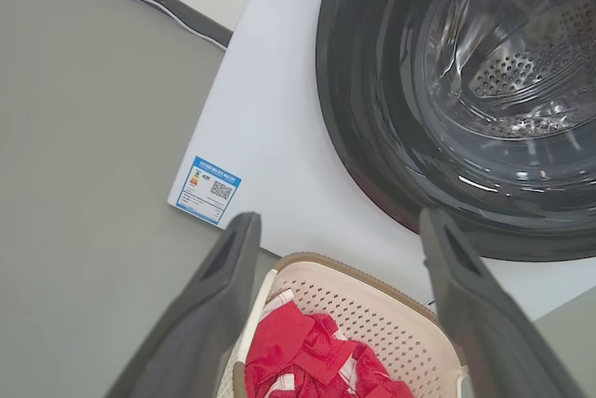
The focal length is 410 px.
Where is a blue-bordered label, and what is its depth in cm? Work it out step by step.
Location: (209, 188)
Endpoints: (185, 180), (229, 202)
Span in the image = sqrt((229 - 185)^2 + (202 - 180)^2) = 49 px
True span: about 6.3 cm
Distance = focal length * true span / span in the image = 410 * 6.3 / 49 = 52.7 cm
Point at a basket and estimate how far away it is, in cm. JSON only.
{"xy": [382, 318], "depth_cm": 56.6}
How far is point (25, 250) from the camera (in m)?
0.454
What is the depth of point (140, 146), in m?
0.637
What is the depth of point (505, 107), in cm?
45.5
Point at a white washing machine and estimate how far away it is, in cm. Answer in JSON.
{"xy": [543, 55], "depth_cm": 41.4}
